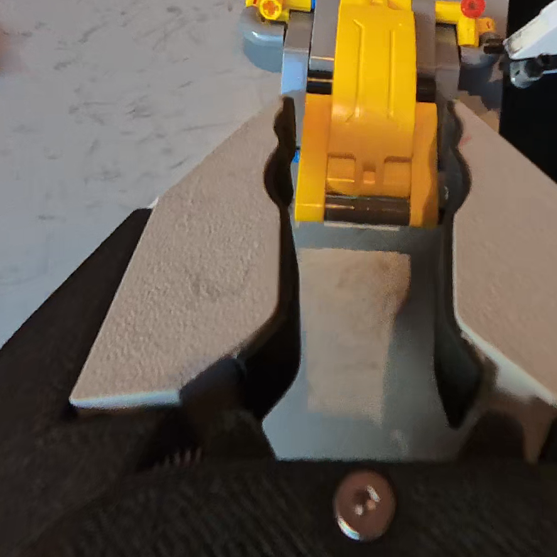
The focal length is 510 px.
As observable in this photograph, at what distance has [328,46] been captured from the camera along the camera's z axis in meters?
0.14

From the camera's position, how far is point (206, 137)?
167 mm

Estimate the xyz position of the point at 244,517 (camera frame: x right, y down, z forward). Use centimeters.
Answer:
(-0.2, 2.1, 5.8)

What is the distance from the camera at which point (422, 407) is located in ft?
0.52

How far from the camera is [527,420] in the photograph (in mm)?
66

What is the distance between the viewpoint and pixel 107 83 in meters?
0.17

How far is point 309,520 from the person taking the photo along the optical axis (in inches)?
2.22

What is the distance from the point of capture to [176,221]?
95 mm

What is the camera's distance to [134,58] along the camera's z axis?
0.556ft

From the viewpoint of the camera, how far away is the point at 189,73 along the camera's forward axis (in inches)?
6.61
